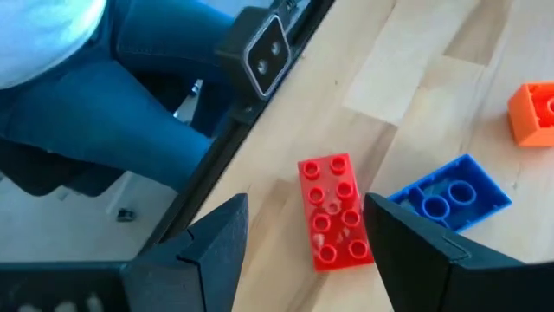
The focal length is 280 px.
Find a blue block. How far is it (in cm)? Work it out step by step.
Location: (450, 195)
Edges: (434, 172), (465, 228)
Size in pixels = √((465 - 434)² + (228 - 172)²) = 64 px
Real size ≈ 3.1 cm
Distance from the camera = focal length · real size / size in pixels = 280 · 3.1 / 64 = 13.6 cm
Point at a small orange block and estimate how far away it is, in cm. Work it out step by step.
Location: (532, 113)
Edges: (531, 82), (531, 146)
Size in pixels = 146 - 82 = 64 px
Real size ≈ 3.7 cm
Distance from the camera = focal length · real size / size in pixels = 280 · 3.7 / 64 = 16.2 cm
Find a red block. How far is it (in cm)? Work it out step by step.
Location: (333, 208)
Edges: (325, 156), (344, 268)
Size in pixels = √((344 - 325)² + (268 - 156)²) = 114 px
Real size ≈ 6.3 cm
Distance from the camera = focal length · real size / size in pixels = 280 · 6.3 / 114 = 15.5 cm
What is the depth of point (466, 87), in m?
0.192
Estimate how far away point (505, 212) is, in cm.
15.6
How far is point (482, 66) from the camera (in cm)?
19.6
